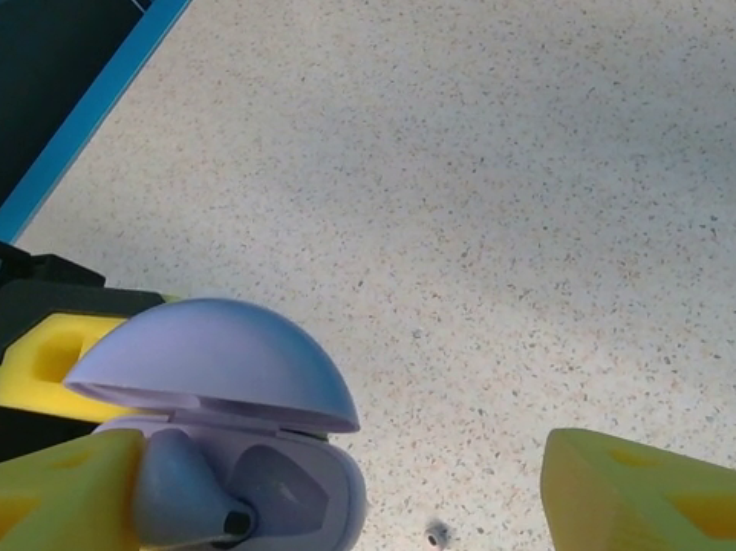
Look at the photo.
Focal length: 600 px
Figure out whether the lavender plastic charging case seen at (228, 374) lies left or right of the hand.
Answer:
left
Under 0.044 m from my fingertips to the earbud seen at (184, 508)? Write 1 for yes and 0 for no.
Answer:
1
